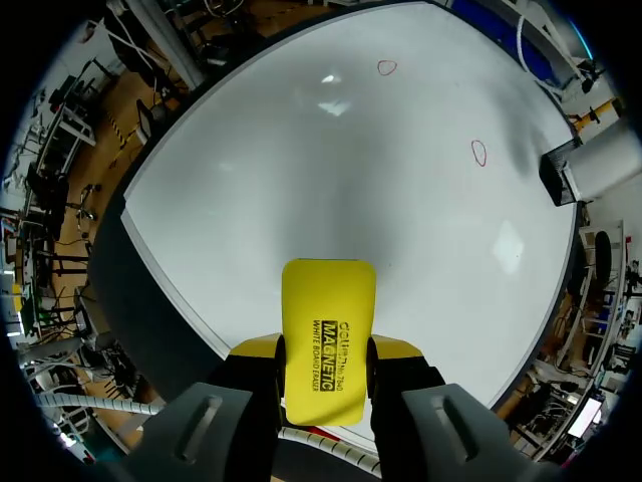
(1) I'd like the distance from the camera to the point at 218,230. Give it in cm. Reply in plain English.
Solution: Its depth is about 18.2 cm.
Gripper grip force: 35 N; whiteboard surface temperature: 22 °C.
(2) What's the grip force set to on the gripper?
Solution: The gripper's grip force is 35 N.
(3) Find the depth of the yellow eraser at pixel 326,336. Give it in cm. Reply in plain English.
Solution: Roughly 10.1 cm.
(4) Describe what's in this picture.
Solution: A wrist-camera view of a gripper holding a yellow eraser over a whiteboard with two small red loops drawn on it, with a cluttered lab or workshop around it.
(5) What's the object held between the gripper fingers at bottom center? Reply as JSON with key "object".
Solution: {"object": "whiteboard eraser"}
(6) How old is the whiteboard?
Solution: I can't tell the whiteboard's age from a photo.
